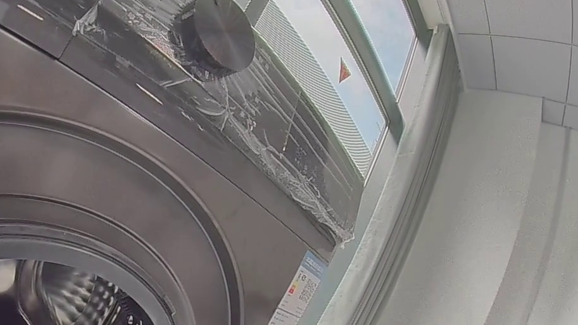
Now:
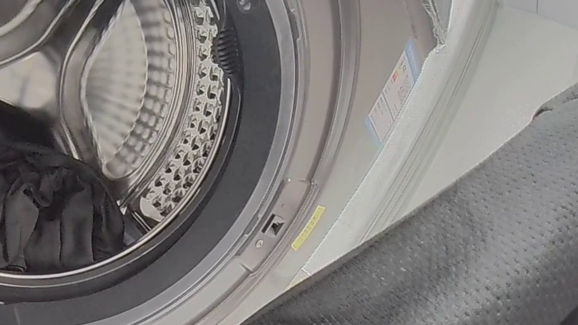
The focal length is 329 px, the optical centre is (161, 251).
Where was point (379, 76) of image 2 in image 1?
[273, 298]
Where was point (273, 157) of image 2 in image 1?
out of view
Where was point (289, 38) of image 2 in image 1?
[163, 315]
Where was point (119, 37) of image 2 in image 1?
hidden
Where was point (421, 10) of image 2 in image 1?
[319, 224]
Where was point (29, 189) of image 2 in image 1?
out of view
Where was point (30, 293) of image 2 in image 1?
out of view
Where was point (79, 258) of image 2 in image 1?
out of view
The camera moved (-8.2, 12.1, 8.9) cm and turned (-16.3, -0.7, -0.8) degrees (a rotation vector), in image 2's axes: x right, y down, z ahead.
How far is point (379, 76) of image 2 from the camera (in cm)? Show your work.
Same point in image 1: (273, 298)
Lens distortion: too large to triangulate
Depth by eye ≈ 25.4 cm
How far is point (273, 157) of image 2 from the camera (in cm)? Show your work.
Same point in image 1: out of view, so can't triangulate
Depth by eye ≈ 25.1 cm
